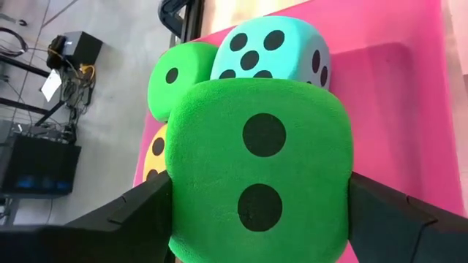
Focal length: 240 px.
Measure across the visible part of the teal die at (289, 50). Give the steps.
Actual size ≈ 9.3 cm
Edge pixels: (220, 45), (329, 54)
Apparent size = √((329 - 220)² + (54 - 45)²) = 109 px
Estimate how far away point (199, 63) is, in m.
0.217
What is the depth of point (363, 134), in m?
0.201
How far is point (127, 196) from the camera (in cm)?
7.4
